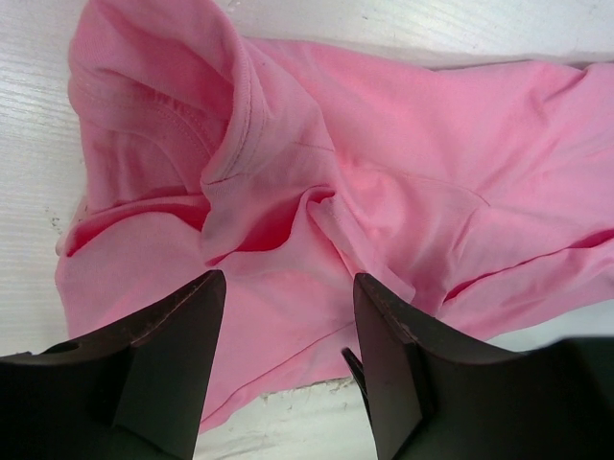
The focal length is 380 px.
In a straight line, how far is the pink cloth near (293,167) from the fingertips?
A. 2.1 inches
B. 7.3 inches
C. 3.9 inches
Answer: A
